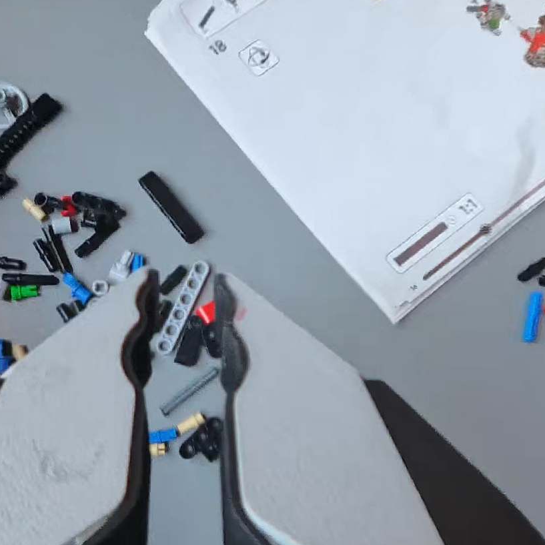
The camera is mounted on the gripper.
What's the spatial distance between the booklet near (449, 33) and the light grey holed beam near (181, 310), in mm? 199 mm
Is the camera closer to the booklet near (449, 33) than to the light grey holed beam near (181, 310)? no
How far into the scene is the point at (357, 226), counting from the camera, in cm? 27.4 cm
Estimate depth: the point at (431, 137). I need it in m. 0.292 m
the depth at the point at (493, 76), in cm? 30.4 cm
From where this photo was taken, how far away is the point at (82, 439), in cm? 7.6 cm
